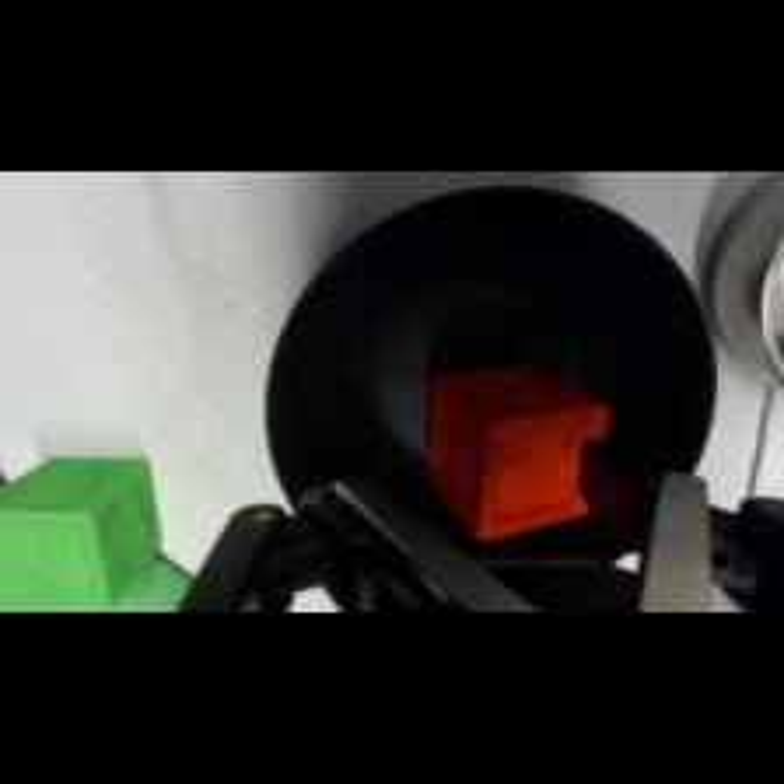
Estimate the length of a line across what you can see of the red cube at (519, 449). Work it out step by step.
Physical size ≈ 7.2 cm
Opposite edges: (519, 369), (519, 533)
Size in the image = 533 − 369 = 164 px
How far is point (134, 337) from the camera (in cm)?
21.8
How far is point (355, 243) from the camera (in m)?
0.138
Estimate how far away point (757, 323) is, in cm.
18.2
